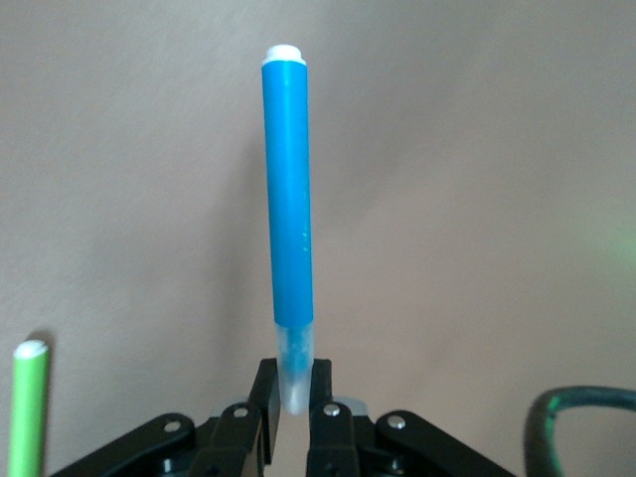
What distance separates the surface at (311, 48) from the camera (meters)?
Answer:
0.243 meters.
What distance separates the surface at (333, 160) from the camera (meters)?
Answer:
0.263 meters.
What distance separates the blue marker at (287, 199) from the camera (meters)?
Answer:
0.127 meters.
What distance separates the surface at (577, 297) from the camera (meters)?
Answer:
0.360 meters.
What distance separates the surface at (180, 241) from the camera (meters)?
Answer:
0.245 meters.
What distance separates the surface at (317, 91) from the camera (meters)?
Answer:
0.250 meters.
